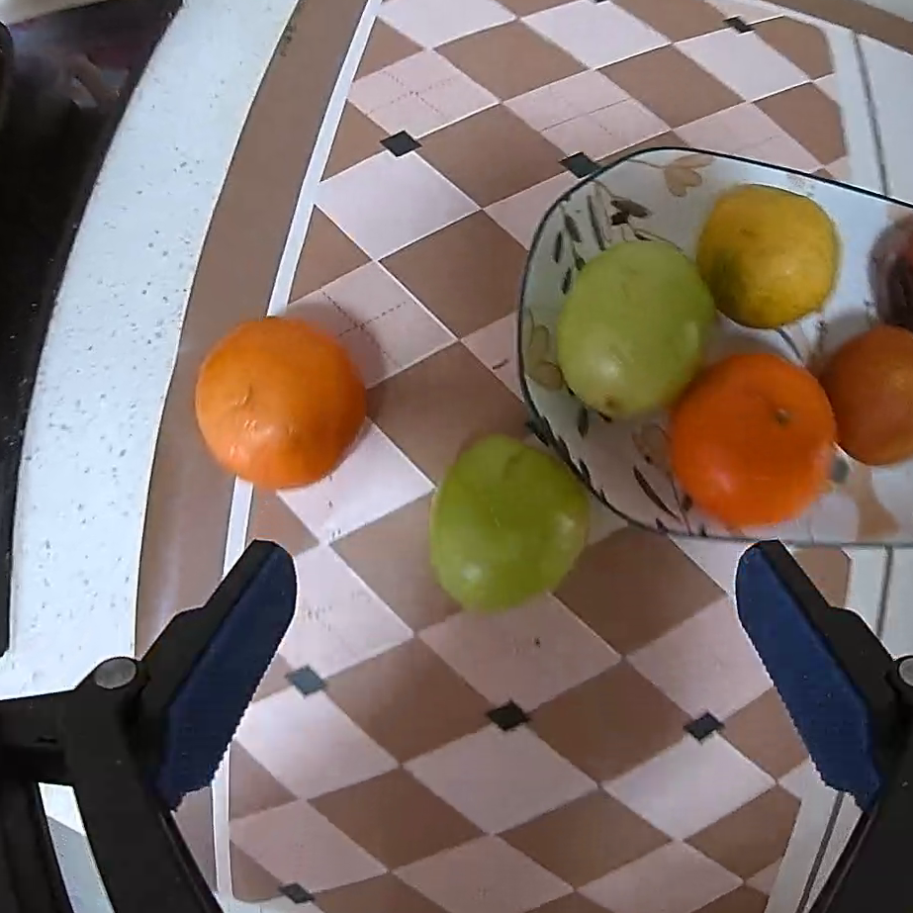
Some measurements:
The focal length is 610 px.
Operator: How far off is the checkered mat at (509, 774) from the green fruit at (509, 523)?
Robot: 121 millimetres
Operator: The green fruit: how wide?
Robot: 52 millimetres
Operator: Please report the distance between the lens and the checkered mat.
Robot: 211 millimetres
